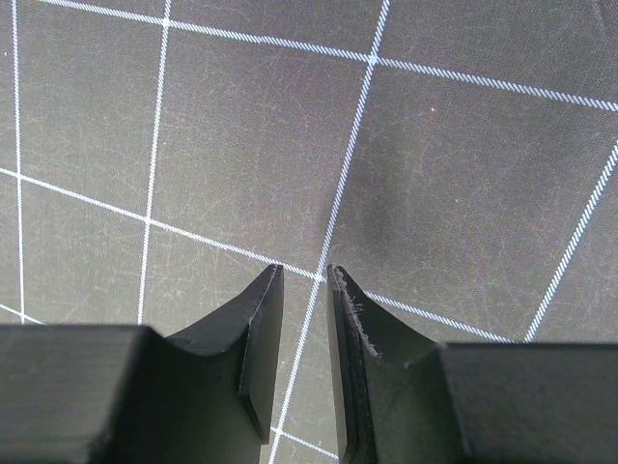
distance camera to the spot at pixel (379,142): 0.17 meters
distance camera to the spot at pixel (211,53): 0.19 meters
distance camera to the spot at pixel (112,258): 0.24 meters
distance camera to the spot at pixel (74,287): 0.26 meters
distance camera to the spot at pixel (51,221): 0.25 meters
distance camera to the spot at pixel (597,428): 0.03 meters
